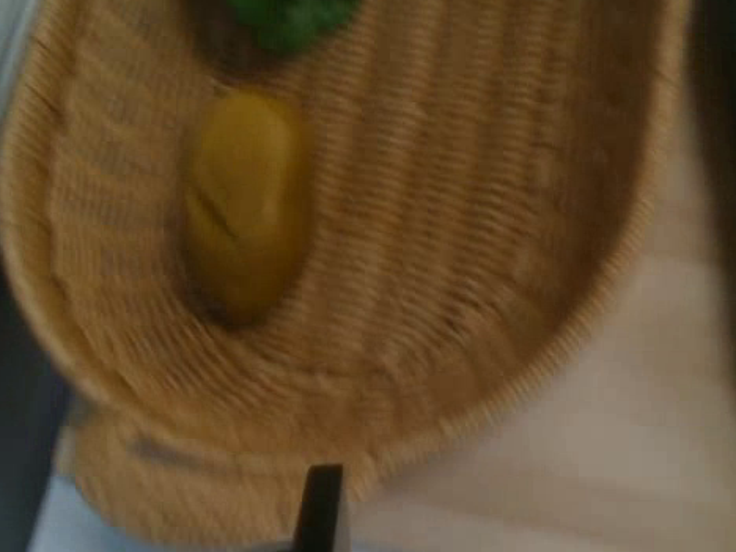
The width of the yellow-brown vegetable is 0.053 m.
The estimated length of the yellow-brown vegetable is 0.097 m.
